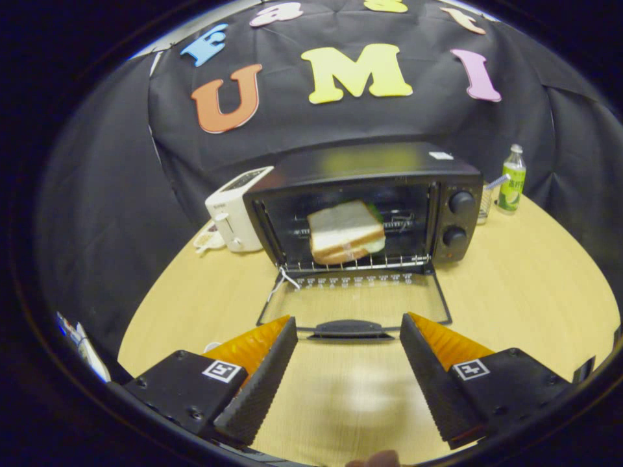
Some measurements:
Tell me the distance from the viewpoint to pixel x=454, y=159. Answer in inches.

9.5 in

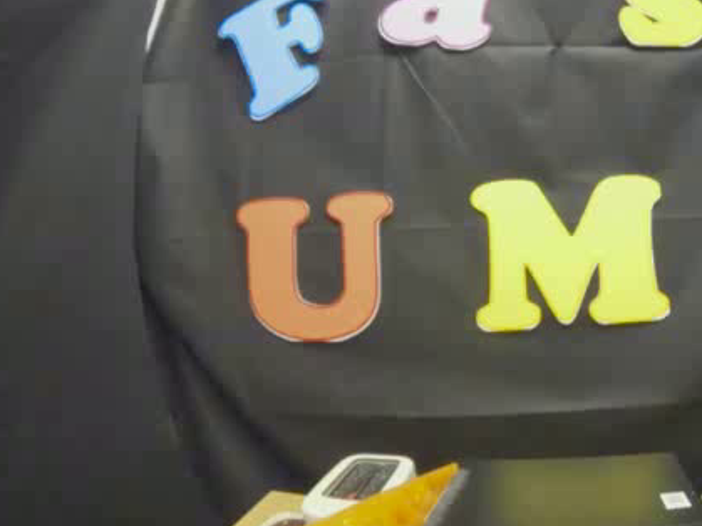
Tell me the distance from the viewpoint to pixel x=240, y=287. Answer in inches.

44.1 in

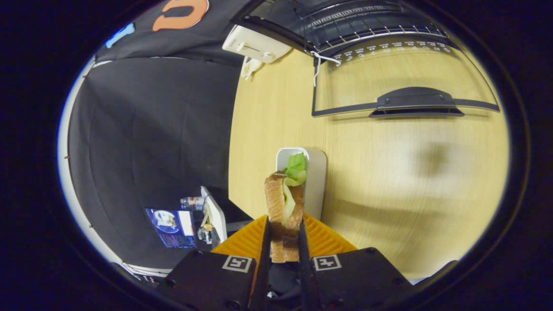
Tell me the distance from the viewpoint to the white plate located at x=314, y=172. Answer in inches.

8.3 in

